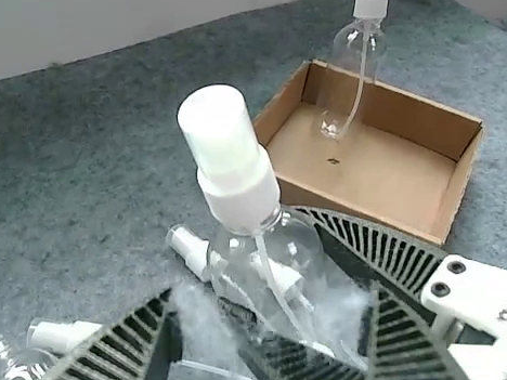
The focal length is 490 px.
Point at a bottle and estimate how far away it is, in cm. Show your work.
Pixel: (358, 53)
Opposite edges: (333, 40), (382, 56)
Size in pixels = sqrt((382 - 333)^2 + (56 - 40)^2) = 52 px
True size ≈ 3.9 cm
Depth = focal length * true size / size in pixels = 490 * 3.9 / 52 = 36.8 cm
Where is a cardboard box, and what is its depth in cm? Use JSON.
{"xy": [399, 170], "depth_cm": 40.4}
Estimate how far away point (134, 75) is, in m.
0.471
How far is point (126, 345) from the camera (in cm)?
10.7
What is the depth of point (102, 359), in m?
0.101
